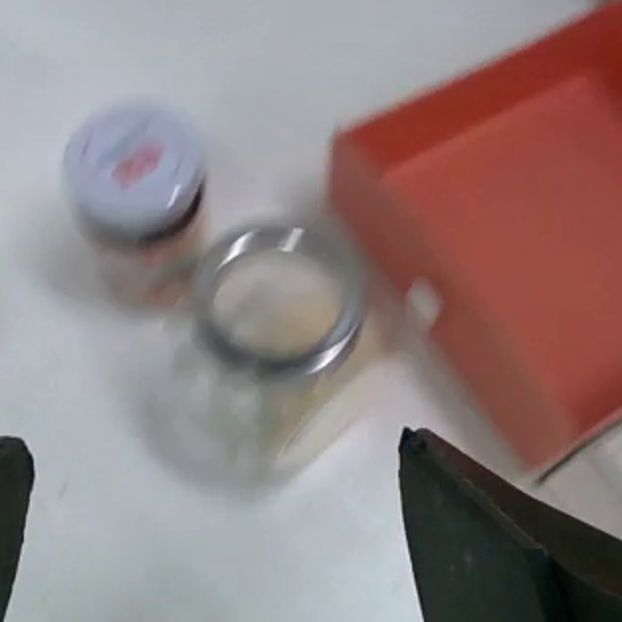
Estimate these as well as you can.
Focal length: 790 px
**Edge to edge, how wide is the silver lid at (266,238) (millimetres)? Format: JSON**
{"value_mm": 69}

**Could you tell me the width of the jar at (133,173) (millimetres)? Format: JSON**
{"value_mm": 58}

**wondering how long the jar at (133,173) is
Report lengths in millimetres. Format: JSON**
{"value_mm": 96}

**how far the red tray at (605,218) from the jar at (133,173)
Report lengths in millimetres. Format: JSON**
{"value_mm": 264}

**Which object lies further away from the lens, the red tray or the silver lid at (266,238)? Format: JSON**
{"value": "red tray"}

